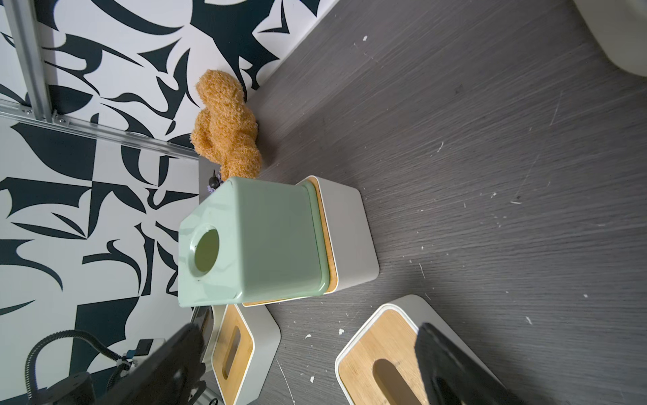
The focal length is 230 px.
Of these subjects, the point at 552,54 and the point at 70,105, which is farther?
the point at 70,105

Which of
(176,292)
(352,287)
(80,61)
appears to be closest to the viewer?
(352,287)

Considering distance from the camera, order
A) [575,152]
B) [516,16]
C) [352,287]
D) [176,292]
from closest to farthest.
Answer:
1. [575,152]
2. [516,16]
3. [352,287]
4. [176,292]

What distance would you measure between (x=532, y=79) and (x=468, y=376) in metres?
0.270

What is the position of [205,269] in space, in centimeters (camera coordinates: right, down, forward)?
(-12.9, 7.3, 27.5)

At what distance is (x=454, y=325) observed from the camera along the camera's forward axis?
0.243 meters

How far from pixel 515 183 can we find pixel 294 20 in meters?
0.480

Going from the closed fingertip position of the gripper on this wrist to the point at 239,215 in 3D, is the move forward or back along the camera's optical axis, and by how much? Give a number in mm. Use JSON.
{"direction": "forward", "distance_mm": 107}

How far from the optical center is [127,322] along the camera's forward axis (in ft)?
2.194

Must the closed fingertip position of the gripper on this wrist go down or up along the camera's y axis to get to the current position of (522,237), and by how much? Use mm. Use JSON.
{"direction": "up", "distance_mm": 22}

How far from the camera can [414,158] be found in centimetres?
28.8

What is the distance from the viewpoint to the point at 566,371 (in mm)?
185

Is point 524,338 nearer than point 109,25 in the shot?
Yes

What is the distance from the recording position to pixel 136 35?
46.6 centimetres

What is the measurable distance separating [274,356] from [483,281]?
0.400 meters

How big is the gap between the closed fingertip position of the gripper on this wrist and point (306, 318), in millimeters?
338

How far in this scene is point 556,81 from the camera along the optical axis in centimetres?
20.2

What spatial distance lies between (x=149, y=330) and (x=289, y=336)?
546 millimetres

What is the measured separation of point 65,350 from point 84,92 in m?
0.615

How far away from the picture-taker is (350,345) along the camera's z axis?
26.3 centimetres

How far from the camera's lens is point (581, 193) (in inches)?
7.36

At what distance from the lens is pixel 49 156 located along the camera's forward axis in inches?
24.92

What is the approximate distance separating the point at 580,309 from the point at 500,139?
0.489 ft

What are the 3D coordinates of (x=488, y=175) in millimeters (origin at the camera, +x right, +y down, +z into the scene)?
(181, -28, 232)

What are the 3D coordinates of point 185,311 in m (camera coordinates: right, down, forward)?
(-0.430, 0.340, 0.778)

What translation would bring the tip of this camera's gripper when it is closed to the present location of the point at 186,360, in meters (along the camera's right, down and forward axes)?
(-0.046, 0.003, -0.012)

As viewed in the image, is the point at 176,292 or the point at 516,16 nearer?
the point at 516,16
